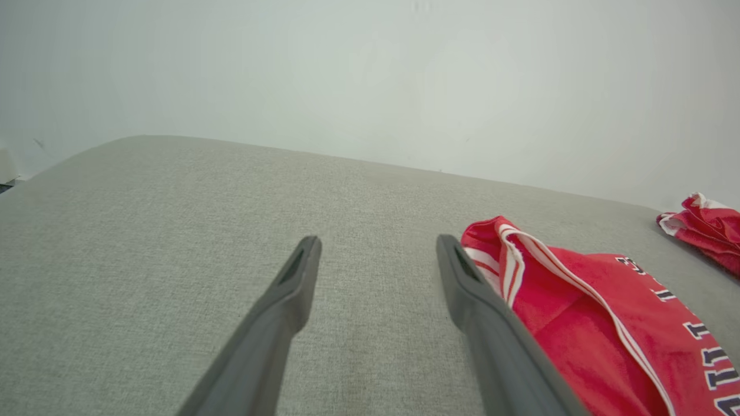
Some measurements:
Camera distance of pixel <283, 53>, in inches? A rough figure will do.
23 inches

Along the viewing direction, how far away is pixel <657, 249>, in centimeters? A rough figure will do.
33 centimeters

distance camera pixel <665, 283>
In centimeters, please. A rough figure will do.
27 centimeters

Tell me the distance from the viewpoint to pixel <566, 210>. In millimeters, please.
383 millimeters

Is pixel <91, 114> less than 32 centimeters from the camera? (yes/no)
no

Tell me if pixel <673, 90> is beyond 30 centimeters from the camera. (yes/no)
yes

